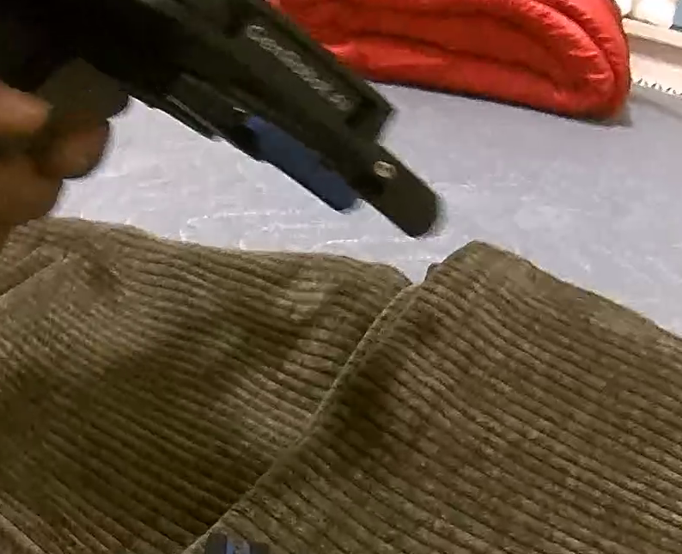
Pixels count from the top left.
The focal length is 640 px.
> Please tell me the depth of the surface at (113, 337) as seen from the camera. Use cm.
Roughly 28.4 cm.
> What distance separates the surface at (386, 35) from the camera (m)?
Roughly 1.009 m.
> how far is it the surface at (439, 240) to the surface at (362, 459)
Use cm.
Roughly 28.9 cm.
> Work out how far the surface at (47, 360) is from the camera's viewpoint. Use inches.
Roughly 10.5 in.
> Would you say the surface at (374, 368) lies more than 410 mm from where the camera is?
No.
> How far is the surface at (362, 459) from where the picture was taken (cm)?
Roughly 21.5 cm.
